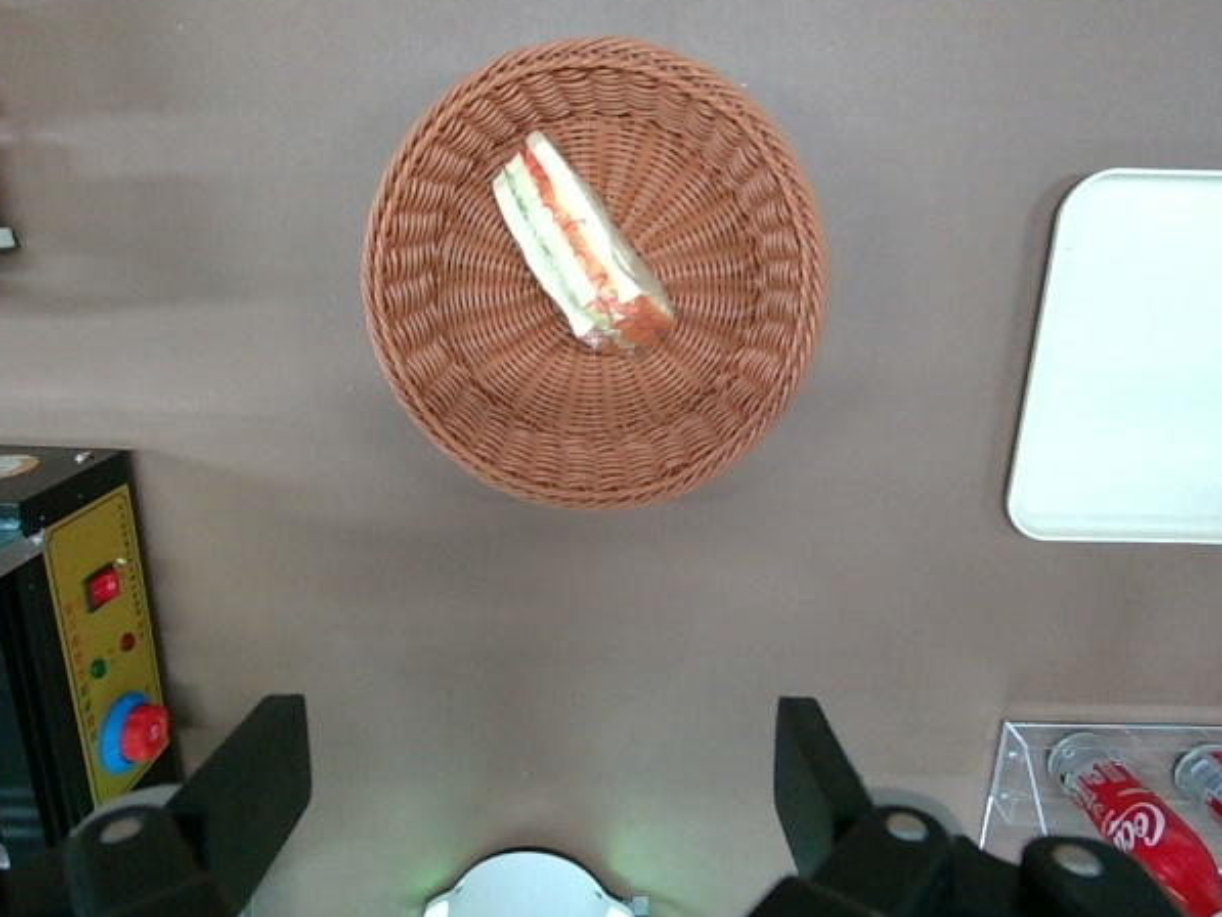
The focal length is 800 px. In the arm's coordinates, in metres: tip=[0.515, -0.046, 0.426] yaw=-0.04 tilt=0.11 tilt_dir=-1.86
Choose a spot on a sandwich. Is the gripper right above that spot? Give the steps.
Sandwich: pixel (582, 252)
Spot straight below the gripper: (601, 373)
Offset right in the picture ~ -0.007 m
Offset up in the picture ~ 0.085 m
Picture right, in the arm's axes = (cos(yaw), sin(yaw)) = (cos(-0.04), sin(-0.04)) = (0.999, -0.040)
Picture up, in the arm's axes = (-sin(yaw), cos(yaw)) = (0.040, 0.999)
Move = offset right * picture right + offset up * picture up = -0.007 * (0.999, -0.040) + 0.085 * (0.040, 0.999) = (-0.004, 0.085) m
Target = tip + move = (0.515, -0.046) + (-0.004, 0.085) = (0.511, 0.039) m
Length of the move = sqrt((-0.004)**2 + 0.085**2) = 0.085 m
Lined up (within 0.02 m)? 0.085 >= 0.02, so no
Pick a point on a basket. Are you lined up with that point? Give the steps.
Basket: pixel (459, 394)
Spot straight below the gripper: (601, 373)
Offset right in the picture ~ -0.100 m
Offset up in the picture ~ -0.011 m
Picture right, in the arm's axes = (cos(yaw), sin(yaw)) = (cos(-0.04), sin(-0.04)) = (0.999, -0.040)
Picture up, in the arm's axes = (-sin(yaw), cos(yaw)) = (0.040, 0.999)
Move = offset right * picture right + offset up * picture up = -0.100 * (0.999, -0.040) + (-0.011) * (0.040, 0.999) = (-0.100, -0.007) m
Target = tip + move = (0.515, -0.046) + (-0.100, -0.007) = (0.415, -0.053) m
Length of the move = sqrt((-0.100)**2 + (-0.007)**2) = 0.100 m
Lined up (within 0.02 m)? 0.100 >= 0.02, so no
